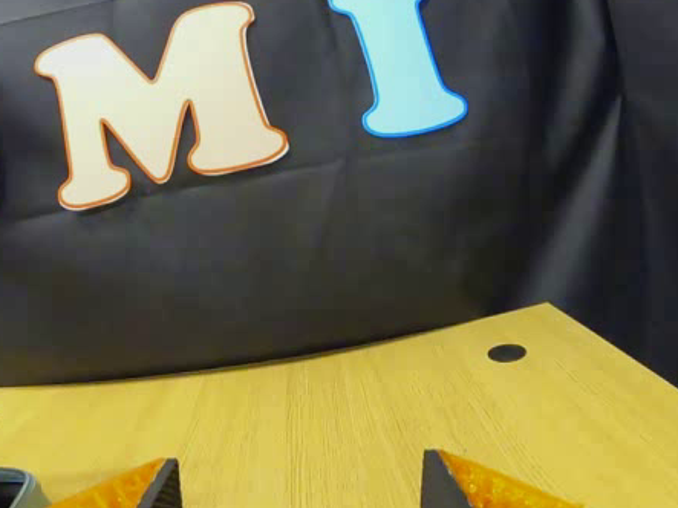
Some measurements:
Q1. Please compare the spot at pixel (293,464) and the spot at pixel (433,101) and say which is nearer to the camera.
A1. Comparing how far the spot at pixel (293,464) and the spot at pixel (433,101) are from the camera, the nearer is the spot at pixel (293,464).

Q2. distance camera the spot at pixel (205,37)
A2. The estimated depth of the spot at pixel (205,37) from the camera is 66.0 centimeters.

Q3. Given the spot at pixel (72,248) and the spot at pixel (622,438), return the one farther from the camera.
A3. Of the spot at pixel (72,248) and the spot at pixel (622,438), the camera is farther from the spot at pixel (72,248).

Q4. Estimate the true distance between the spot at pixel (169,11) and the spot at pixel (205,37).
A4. The distance of the spot at pixel (169,11) from the spot at pixel (205,37) is about 8.6 centimeters.

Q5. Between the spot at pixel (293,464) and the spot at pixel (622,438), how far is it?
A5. Straight-line distance, the spot at pixel (622,438) to the spot at pixel (293,464): 35.3 centimeters.

